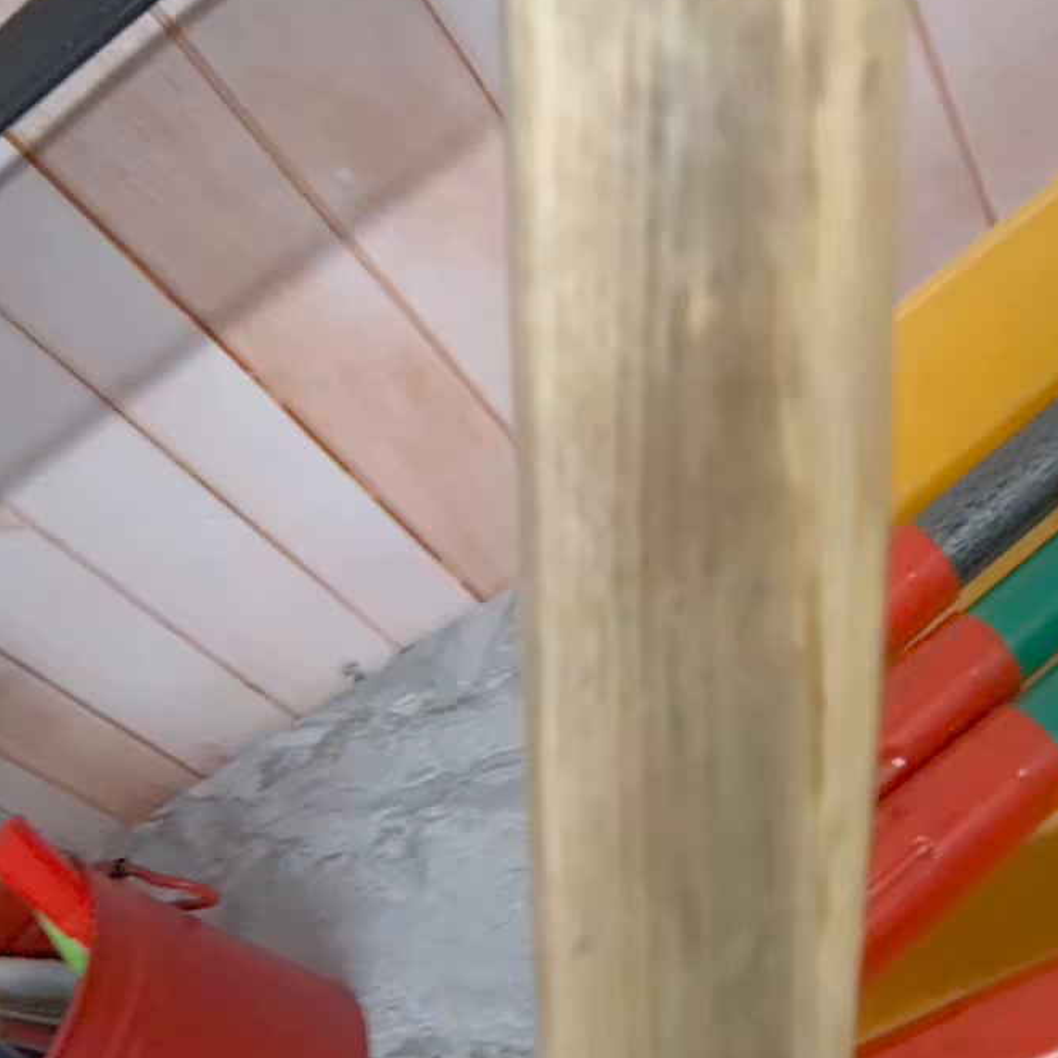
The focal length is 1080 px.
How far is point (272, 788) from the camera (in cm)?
49.6
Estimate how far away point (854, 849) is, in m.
0.06
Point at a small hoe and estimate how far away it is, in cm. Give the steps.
Position in the image: (700, 488)
Opposite edges: (528, 615), (881, 615)
Apparent span = 881 − 528 = 353 px
Physical span ≈ 1.9 cm
Depth = focal length × physical span / apparent span = 1080 × 1.9 / 353 = 5.8 cm
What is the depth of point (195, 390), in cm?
42.7
